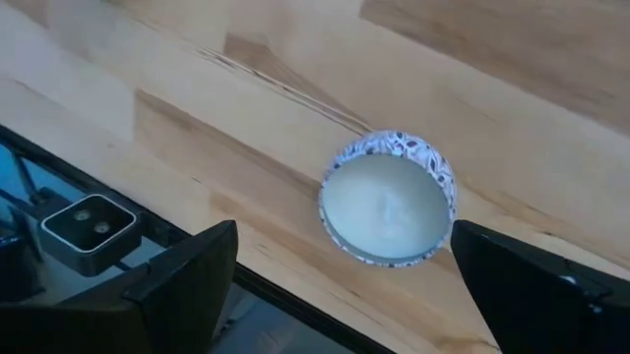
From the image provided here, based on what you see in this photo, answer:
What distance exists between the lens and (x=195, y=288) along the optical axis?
0.077 m

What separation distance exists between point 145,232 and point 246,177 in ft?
0.344

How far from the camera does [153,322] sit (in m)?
0.061

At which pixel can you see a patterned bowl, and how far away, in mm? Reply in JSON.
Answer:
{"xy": [387, 200], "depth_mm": 147}

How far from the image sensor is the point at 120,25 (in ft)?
0.620

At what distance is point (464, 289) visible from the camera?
0.185 meters

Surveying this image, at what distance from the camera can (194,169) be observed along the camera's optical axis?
21.6cm

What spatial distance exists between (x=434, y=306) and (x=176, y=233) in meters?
0.193

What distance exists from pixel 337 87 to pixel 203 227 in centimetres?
14.7

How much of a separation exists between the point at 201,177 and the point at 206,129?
3.6 cm

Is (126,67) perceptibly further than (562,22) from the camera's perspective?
Yes

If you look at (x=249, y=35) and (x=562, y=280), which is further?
(x=249, y=35)

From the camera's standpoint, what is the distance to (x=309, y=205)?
0.646ft

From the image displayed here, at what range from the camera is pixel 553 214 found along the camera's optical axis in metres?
0.152

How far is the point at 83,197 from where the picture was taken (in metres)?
0.247

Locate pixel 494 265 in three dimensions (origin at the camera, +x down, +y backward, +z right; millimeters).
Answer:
(24, -85, 47)

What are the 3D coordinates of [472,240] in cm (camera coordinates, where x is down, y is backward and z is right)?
(1.8, -9.4, 4.5)

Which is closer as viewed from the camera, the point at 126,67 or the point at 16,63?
the point at 126,67
